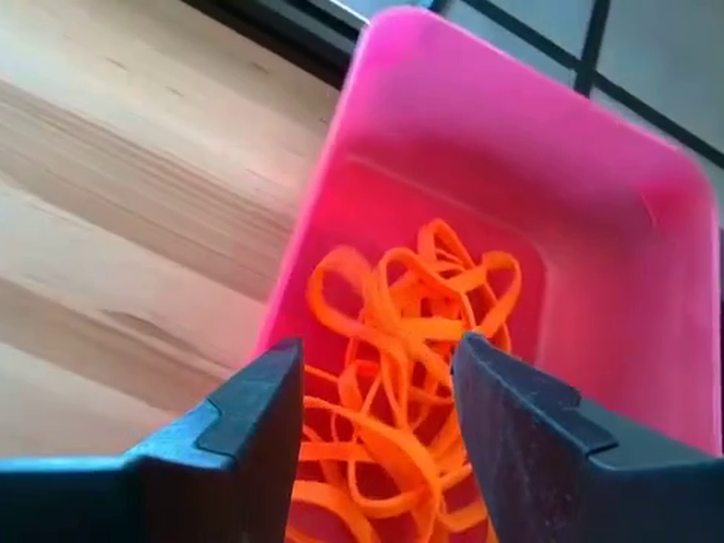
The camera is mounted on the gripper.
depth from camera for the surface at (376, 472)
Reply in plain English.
Maybe 15 centimetres.
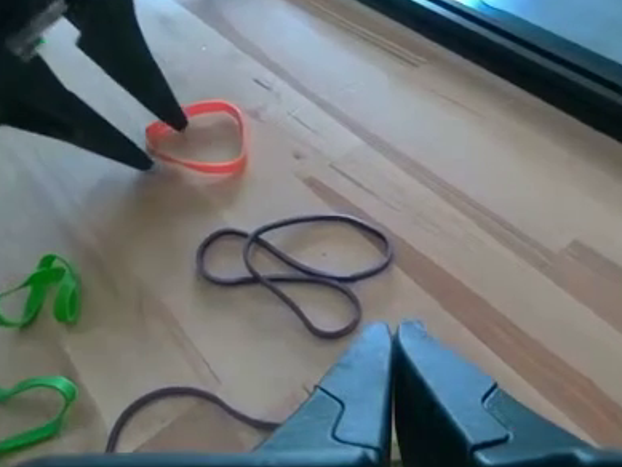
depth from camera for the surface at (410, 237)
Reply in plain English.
Maybe 24 centimetres.
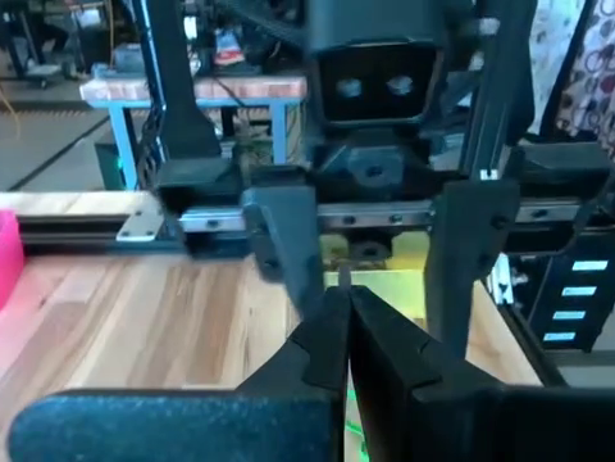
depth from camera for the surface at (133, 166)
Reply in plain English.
Maybe 157 centimetres.
